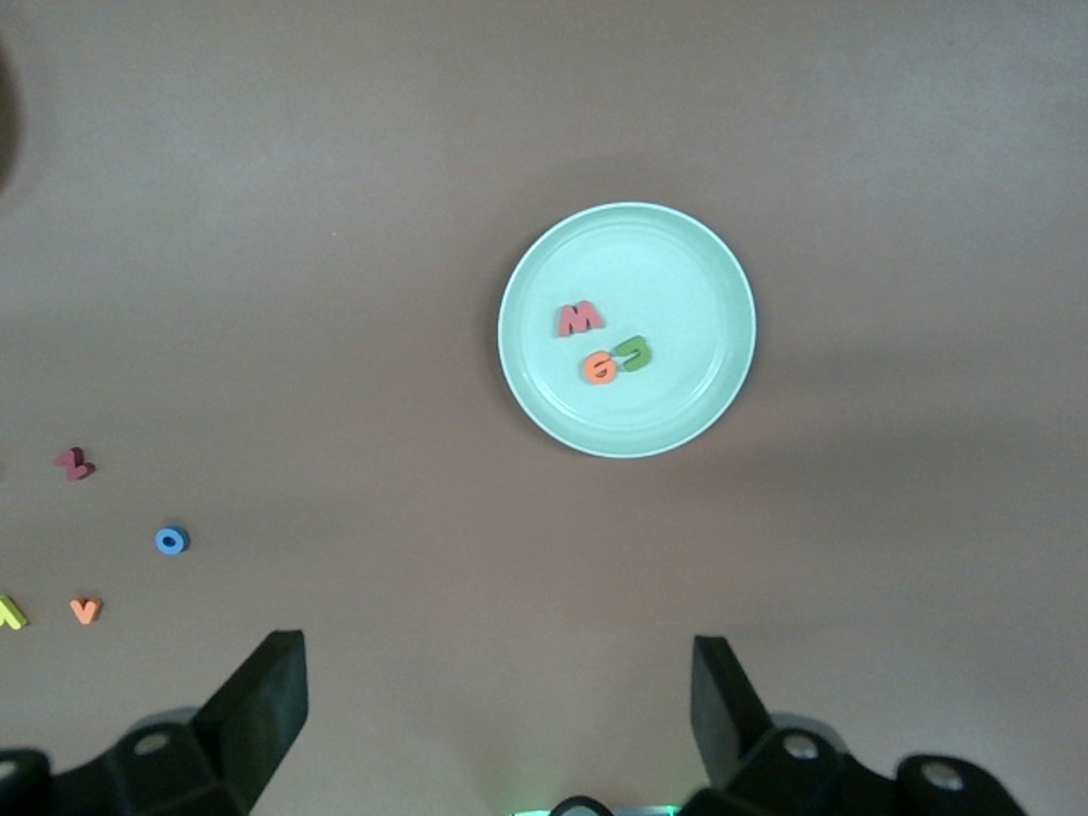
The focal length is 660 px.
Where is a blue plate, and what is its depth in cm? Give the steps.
Location: (643, 267)
Edges: (498, 329), (755, 329)
Size in the image = 755 - 498 = 257 px
Real size ≈ 19.7 cm
Depth = focal length * real size / size in the image = 660 * 19.7 / 257 = 50.6 cm
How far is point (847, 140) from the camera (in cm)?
49.0
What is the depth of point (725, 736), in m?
0.120
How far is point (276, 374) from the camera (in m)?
0.544
